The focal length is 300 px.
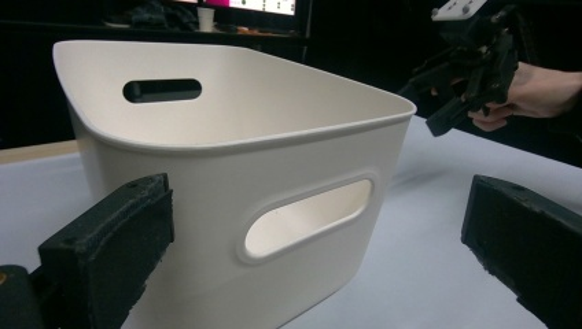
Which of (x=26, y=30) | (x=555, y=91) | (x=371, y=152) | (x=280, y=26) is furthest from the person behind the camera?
(x=280, y=26)

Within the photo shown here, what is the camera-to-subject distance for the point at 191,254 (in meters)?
0.123

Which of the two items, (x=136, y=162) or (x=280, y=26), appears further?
(x=280, y=26)

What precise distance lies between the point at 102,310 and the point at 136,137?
0.993 ft

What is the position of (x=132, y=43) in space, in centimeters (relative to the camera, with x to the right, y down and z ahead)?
(-15.6, -12.0, 29.0)

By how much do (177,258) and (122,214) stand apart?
66 millimetres

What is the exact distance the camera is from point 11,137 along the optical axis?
1.188 m

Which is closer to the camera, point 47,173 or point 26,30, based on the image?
point 47,173

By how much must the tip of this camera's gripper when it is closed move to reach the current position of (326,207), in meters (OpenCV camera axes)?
(0.023, 0.032, 0.162)

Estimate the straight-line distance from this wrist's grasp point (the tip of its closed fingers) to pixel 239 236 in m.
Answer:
0.045

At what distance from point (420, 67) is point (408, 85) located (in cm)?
3.3

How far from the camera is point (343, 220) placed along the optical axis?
0.593ft

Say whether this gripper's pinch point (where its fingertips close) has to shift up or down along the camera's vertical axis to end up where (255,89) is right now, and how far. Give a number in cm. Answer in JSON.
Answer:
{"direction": "up", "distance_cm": 9.2}

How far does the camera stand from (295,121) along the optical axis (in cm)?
29.1

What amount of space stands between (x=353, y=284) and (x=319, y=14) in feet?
4.641

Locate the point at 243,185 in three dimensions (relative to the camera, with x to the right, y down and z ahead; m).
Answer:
(-0.019, 0.008, 0.119)

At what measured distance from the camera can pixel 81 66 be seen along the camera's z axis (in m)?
0.268

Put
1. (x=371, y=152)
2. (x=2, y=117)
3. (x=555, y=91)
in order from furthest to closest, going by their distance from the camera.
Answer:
1. (x=2, y=117)
2. (x=555, y=91)
3. (x=371, y=152)

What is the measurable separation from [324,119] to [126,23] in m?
1.091

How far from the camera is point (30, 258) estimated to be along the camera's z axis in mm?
233

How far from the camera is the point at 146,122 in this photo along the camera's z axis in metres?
0.324

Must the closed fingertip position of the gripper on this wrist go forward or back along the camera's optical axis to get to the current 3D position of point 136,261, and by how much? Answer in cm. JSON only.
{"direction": "back", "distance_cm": 4.4}

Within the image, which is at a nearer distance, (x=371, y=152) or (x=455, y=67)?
(x=371, y=152)

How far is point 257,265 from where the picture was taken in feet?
0.494

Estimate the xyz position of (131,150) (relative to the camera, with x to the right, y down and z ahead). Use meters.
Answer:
(-0.054, -0.005, 0.099)

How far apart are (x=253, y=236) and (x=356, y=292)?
0.103m

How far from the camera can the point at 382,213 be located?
13.34 inches
